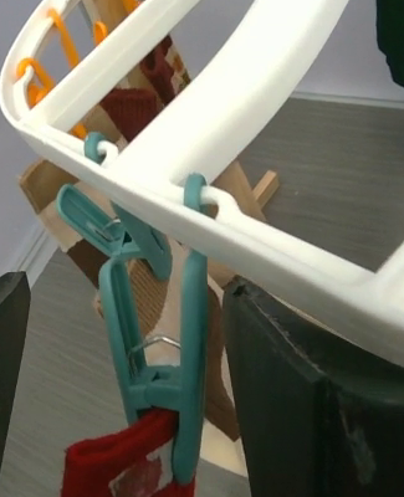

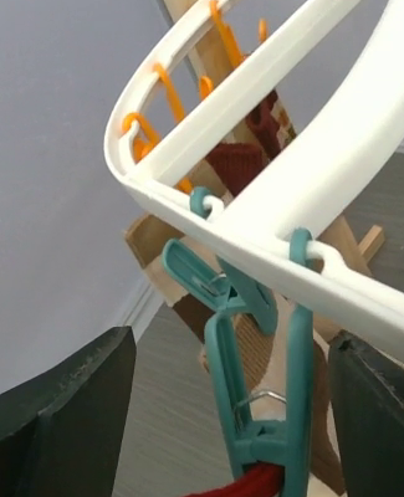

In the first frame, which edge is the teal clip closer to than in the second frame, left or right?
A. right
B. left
B
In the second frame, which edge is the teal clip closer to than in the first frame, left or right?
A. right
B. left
A
